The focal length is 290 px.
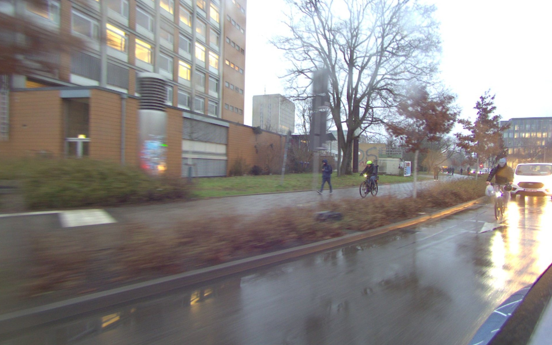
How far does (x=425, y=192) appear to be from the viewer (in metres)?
12.9

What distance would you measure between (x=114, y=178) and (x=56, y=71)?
5.68m

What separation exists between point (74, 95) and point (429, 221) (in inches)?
702

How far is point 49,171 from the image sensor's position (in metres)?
8.32

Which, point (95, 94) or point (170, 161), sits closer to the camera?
point (95, 94)

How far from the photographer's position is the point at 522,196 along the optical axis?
53.7 ft

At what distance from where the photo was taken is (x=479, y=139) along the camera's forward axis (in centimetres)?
1912

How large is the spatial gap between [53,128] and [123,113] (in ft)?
12.4

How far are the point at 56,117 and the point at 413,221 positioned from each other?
59.7ft

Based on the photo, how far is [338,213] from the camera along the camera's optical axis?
6.95 m

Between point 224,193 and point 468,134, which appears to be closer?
point 224,193

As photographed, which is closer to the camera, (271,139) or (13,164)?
(13,164)

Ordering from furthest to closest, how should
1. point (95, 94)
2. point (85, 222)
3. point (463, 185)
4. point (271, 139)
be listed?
point (271, 139)
point (95, 94)
point (463, 185)
point (85, 222)

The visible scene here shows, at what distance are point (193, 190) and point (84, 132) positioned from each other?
987 centimetres

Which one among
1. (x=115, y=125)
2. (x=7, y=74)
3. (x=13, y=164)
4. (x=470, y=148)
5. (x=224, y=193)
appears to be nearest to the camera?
(x=7, y=74)

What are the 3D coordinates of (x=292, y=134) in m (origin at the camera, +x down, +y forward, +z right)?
(-1.92, 14.89, 0.83)

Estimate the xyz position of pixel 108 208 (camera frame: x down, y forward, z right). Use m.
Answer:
(0.99, 8.07, -4.73)

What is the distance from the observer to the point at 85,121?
17.0 meters

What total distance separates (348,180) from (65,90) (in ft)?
60.3

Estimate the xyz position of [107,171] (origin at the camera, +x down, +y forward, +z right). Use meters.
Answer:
(-0.02, 8.80, -5.18)

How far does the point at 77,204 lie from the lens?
26.3 feet

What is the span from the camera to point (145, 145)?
9.84 m

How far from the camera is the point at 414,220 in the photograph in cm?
837
